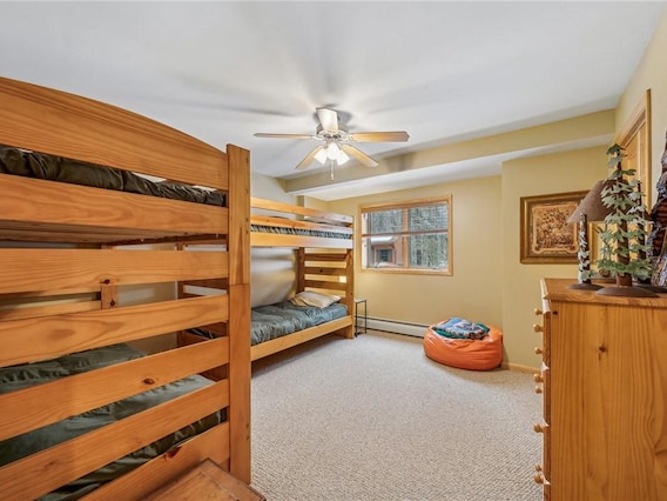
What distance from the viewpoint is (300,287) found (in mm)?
4707

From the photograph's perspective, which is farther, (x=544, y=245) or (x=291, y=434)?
(x=544, y=245)

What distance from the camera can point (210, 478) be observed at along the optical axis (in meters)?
1.05

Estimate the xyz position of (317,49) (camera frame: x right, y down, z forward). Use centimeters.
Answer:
(-9, -114, 164)

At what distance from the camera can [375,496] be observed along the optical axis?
1.47 m

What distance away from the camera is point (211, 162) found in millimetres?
1202

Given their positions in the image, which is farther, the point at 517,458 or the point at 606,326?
the point at 517,458

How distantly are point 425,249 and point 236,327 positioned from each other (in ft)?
11.7

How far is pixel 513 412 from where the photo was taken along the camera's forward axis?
2.23 m

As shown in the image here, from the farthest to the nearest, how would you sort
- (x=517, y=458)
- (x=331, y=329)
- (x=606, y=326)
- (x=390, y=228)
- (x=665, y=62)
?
(x=390, y=228) → (x=331, y=329) → (x=517, y=458) → (x=665, y=62) → (x=606, y=326)

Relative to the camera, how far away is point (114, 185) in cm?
94

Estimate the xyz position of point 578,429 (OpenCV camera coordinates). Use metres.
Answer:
(0.75, 0.55, 0.89)

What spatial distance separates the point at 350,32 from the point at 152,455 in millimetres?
2090

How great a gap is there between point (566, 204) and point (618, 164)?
6.66 feet

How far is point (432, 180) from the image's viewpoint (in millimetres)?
3945

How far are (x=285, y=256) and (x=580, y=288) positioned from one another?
12.5 feet

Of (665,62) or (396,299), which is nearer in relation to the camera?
(665,62)

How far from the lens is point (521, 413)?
86.9 inches

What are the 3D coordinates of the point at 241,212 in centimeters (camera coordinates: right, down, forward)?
(-42, -17, 131)

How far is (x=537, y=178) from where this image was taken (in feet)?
9.60

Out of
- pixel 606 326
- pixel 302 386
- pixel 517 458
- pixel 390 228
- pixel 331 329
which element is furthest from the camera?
pixel 390 228

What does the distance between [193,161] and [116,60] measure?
1202mm

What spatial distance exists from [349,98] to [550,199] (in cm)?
225
